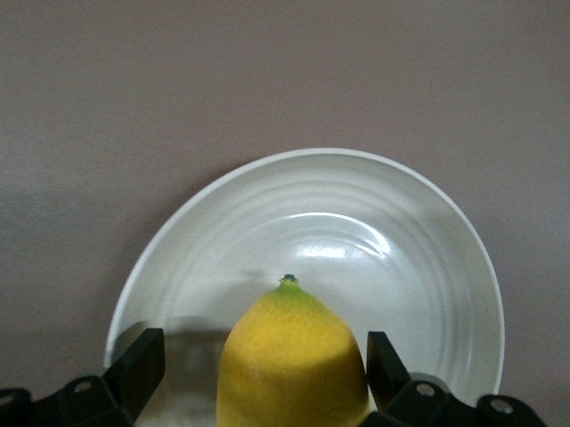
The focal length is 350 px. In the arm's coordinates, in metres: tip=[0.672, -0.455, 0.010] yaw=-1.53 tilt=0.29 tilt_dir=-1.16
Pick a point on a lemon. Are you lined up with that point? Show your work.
Lemon: pixel (292, 365)
Where the gripper would land: (266, 347)
Offset right in the picture ≈ 0.001 m
Offset up in the picture ≈ 0.009 m (measured in the arm's xy plane; from this camera angle, the point appears below the landing spot)
Picture right, in the arm's axes = (cos(yaw), sin(yaw)) = (cos(-1.53), sin(-1.53)) = (0.041, -0.999)
Picture up, in the arm's axes = (-sin(yaw), cos(yaw)) = (0.999, 0.041)
Move = offset right · picture right + offset up · picture up = 0.001 · (0.041, -0.999) + 0.009 · (0.999, 0.041) = (0.009, -0.001) m
Target = tip + move = (0.672, -0.455) + (0.009, -0.001) = (0.681, -0.456) m
Distance to move = √(0.009² + (-0.001)²) = 0.009 m
Lined up (within 0.02 m)? 0.009 < 0.02, so yes
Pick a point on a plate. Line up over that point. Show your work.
Plate: pixel (392, 266)
Where the gripper would land: (266, 347)
Offset right in the picture ≈ 0.069 m
Offset up in the picture ≈ 0.036 m
Picture right, in the arm's axes = (cos(yaw), sin(yaw)) = (cos(-1.53), sin(-1.53)) = (0.041, -0.999)
Picture up, in the arm's axes = (-sin(yaw), cos(yaw)) = (0.999, 0.041)
Move = offset right · picture right + offset up · picture up = 0.069 · (0.041, -0.999) + 0.036 · (0.999, 0.041) = (0.039, -0.067) m
Target = tip + move = (0.672, -0.455) + (0.039, -0.067) = (0.711, -0.522) m
Distance to move = √(0.039² + (-0.067)²) = 0.078 m
Lined up before moving (within 0.02 m)? 0.078 ≥ 0.02, so no
